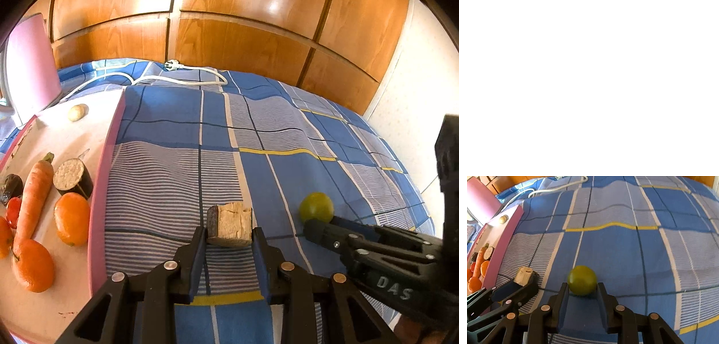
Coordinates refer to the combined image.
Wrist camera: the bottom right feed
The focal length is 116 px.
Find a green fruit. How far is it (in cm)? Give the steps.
Pixel: (582, 279)
Endpoints: (567, 280), (597, 280)
Span in the image = 597 − 567 = 30 px
Actual span ≈ 3.2 cm
Distance from the camera = focal length × actual span / span in the image = 116 × 3.2 / 30 = 12.4 cm
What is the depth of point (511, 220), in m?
0.24
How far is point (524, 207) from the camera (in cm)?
29.8
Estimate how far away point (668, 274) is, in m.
0.11
